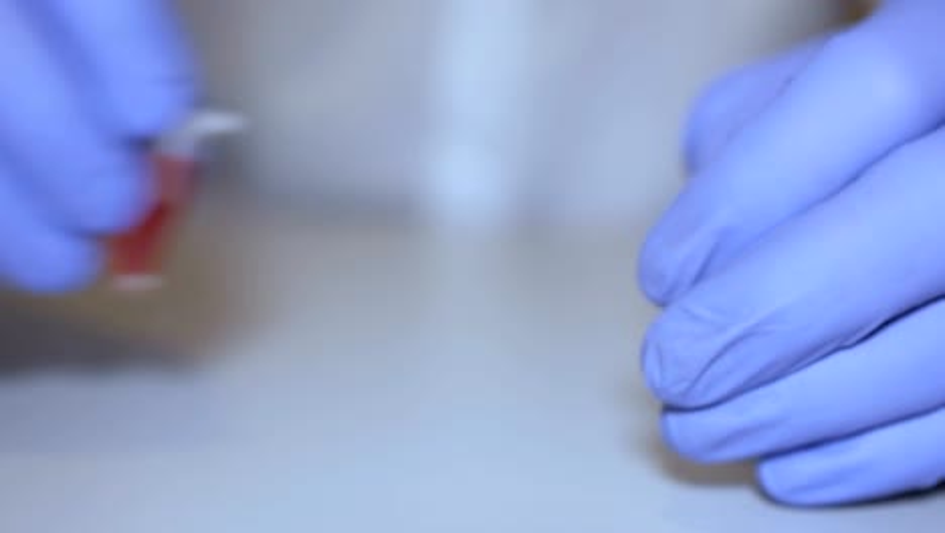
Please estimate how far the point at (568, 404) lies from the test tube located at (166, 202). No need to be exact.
~9 centimetres
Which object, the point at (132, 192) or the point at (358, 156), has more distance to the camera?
The point at (358, 156)
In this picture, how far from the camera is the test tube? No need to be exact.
~39 centimetres
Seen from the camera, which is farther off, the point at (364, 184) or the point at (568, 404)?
The point at (364, 184)
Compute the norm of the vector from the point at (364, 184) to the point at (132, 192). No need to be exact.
~16 centimetres
